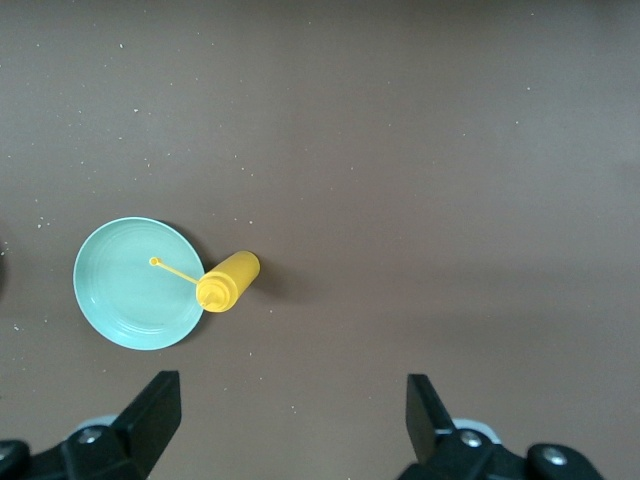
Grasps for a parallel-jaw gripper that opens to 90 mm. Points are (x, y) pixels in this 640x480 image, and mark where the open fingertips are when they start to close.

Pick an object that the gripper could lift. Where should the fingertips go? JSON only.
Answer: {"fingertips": [[221, 255], [223, 316]]}

